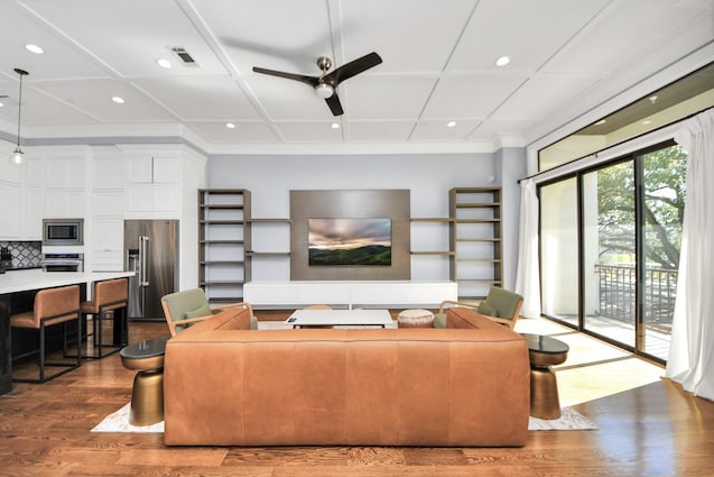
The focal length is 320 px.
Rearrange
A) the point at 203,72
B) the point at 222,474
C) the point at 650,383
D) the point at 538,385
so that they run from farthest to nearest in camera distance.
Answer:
the point at 203,72 → the point at 650,383 → the point at 538,385 → the point at 222,474

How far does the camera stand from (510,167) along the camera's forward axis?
5.23 m

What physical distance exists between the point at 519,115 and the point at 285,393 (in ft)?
14.6

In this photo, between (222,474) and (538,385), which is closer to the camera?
(222,474)

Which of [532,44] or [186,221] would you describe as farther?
[186,221]

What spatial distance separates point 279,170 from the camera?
18.4 feet

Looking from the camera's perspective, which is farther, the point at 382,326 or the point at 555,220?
the point at 555,220

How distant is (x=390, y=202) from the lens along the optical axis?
18.3ft

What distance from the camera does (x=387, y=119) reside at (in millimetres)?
4417

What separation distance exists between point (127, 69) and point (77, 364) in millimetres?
2888

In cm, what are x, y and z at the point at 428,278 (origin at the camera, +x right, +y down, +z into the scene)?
(125, 70, 557)

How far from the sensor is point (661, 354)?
3.10 m

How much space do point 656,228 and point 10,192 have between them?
8.14 meters

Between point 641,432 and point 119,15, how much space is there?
4557 millimetres

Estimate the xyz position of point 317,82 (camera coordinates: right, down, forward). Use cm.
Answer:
(-33, -132, 270)

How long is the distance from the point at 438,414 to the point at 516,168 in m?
4.65

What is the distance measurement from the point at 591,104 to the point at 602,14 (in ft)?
5.36

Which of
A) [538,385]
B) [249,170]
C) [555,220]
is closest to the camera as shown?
[538,385]

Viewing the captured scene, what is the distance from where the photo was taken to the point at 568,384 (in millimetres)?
2647

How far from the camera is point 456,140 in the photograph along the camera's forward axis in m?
5.41

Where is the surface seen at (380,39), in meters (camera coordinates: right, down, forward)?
(0.20, -1.67, 2.68)

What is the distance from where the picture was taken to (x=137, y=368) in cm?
186

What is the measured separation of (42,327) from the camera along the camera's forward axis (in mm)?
2714
